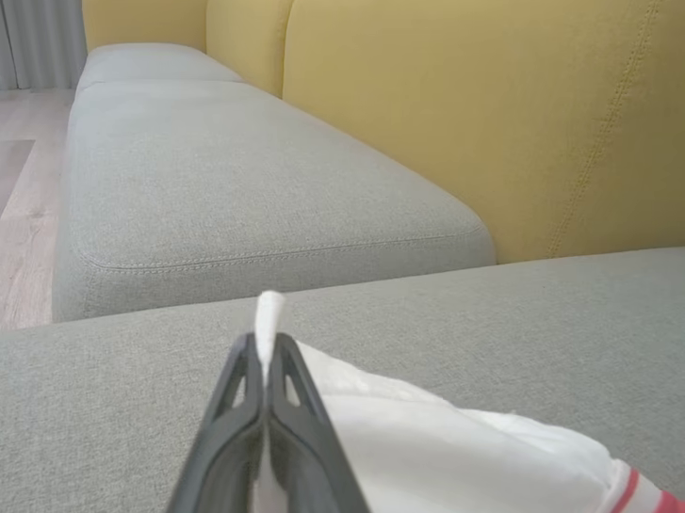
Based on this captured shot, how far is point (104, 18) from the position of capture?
7.421ft

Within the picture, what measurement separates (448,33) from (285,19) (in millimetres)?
822

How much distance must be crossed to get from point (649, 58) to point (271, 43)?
1.20 m

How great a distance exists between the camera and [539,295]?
1.294ft

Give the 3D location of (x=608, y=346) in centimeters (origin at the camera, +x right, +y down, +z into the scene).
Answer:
(17.5, 6.1, 33.1)

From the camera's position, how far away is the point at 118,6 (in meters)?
2.26

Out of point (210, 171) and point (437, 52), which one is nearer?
point (210, 171)

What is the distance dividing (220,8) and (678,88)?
1973 mm

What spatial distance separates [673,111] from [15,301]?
112.0 centimetres

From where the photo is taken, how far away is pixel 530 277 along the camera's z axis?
1.407ft

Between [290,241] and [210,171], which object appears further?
[210,171]

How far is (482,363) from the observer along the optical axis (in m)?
0.30

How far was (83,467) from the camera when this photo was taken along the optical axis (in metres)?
0.19

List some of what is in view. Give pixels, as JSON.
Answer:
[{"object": "white cloth", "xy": [460, 476]}]

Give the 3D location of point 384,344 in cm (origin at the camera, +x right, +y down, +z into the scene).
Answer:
(2.7, 5.8, 30.4)

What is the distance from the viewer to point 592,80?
1.926 feet

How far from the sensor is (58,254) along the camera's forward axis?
508 mm
